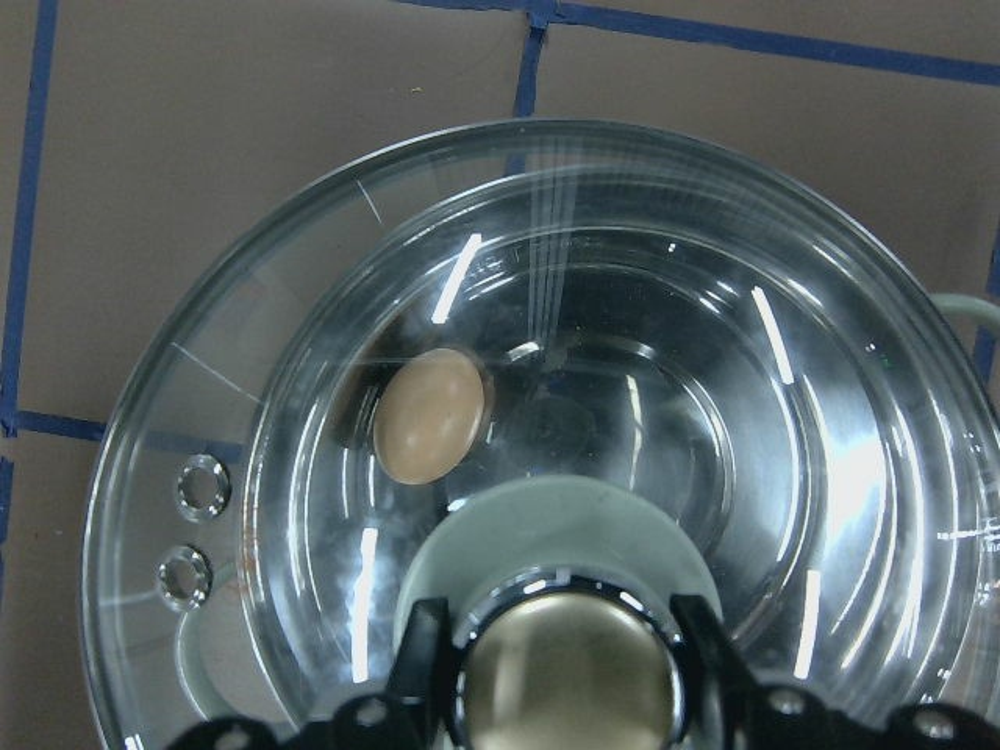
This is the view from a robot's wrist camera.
Query: How far forward, along the gripper's axis, is the egg at x=432, y=405 from the tips of the jaws (inches)? No need to be exact. Number only.
Result: 5
Query: The egg at x=432, y=405 is to the right of the end effector, true? Write 1 for yes and 0 for no.
Result: 0
